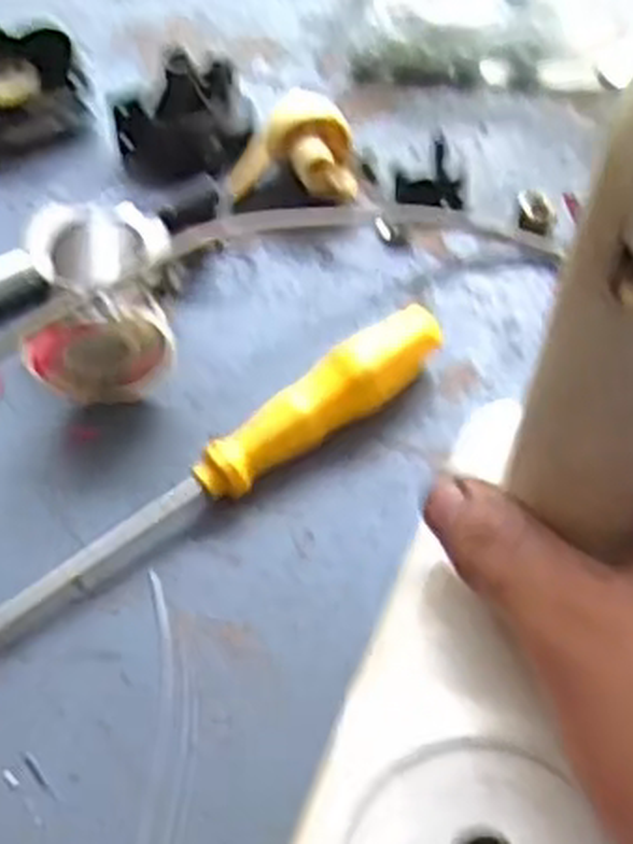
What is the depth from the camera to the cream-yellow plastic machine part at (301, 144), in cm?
44.8
